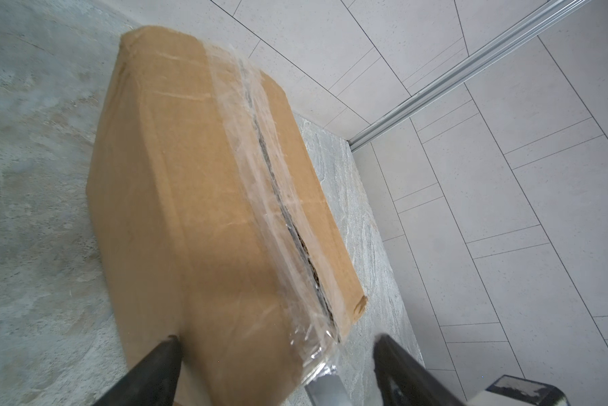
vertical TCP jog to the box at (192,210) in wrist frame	0.047 metres up.
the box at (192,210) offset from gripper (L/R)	0.035 metres to the left.
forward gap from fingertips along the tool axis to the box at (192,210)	0.025 metres.
